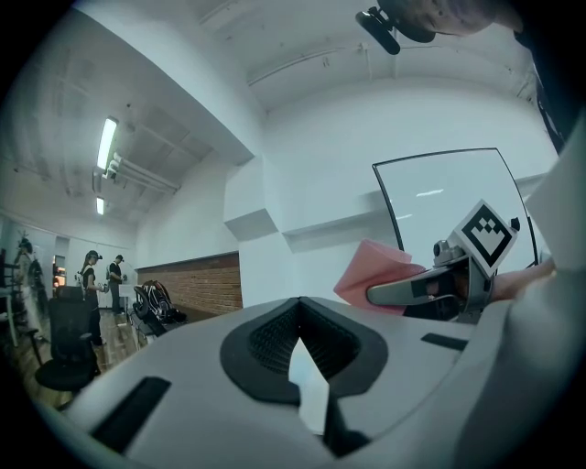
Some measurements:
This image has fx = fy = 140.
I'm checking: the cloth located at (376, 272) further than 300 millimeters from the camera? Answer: no
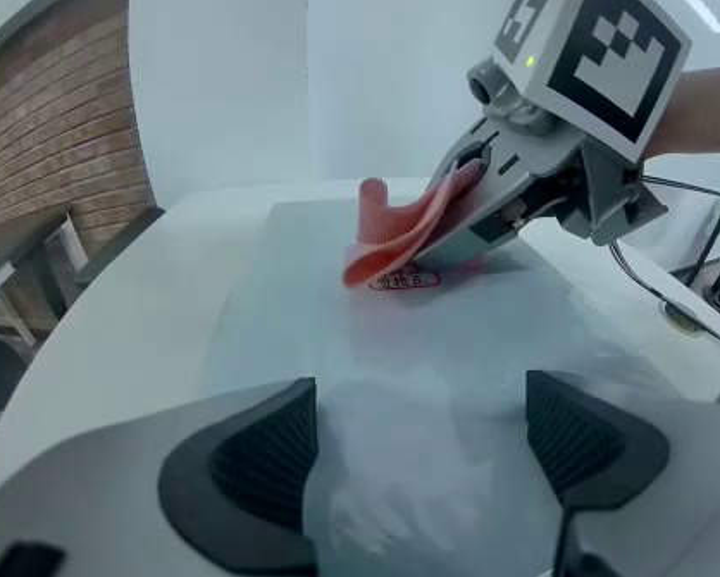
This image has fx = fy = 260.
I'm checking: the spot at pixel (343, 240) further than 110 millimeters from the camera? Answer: yes
